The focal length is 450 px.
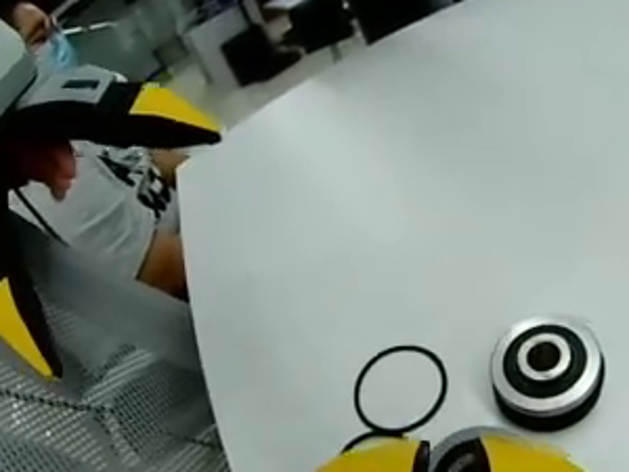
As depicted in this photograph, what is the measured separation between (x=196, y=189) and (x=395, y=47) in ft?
0.986

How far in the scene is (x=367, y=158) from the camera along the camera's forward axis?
342mm

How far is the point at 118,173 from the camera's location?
60.8cm

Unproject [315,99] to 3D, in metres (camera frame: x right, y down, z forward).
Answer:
(-0.004, -0.156, 0.499)

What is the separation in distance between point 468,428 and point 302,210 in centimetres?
21.3

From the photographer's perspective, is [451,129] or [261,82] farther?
[261,82]

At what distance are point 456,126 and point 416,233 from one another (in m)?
0.114

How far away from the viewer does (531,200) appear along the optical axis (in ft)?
0.739

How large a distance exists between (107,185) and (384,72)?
396 mm

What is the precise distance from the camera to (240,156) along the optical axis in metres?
0.474

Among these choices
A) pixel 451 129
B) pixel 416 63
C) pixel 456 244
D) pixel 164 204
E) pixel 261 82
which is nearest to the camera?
pixel 456 244

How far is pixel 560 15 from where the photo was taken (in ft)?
1.317

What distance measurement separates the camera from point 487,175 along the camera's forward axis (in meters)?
0.259

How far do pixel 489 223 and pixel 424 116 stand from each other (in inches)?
6.03

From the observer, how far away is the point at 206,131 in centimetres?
19.9

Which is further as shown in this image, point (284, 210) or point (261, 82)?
point (261, 82)

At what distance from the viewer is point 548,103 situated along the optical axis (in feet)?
0.932

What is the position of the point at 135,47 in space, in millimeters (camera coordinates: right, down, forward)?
(-2293, -2139, 4702)

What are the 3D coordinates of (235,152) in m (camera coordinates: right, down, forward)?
(-0.091, -0.092, 0.491)

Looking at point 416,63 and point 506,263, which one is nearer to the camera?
point 506,263

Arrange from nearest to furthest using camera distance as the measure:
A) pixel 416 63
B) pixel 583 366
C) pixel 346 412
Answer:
pixel 583 366 < pixel 346 412 < pixel 416 63

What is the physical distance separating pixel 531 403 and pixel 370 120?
0.308 metres

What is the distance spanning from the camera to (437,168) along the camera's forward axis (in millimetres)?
289
